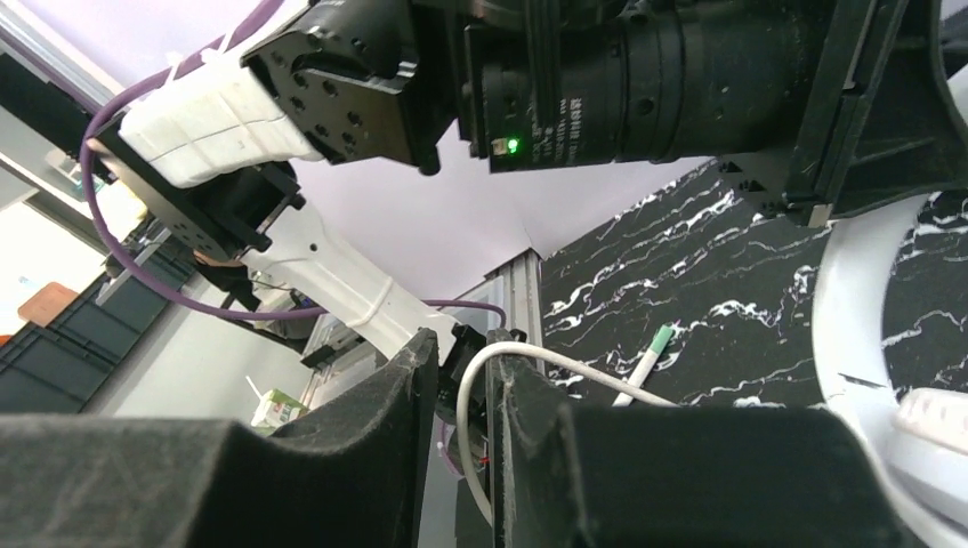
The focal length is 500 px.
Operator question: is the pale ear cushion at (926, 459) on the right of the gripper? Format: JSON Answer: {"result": true}
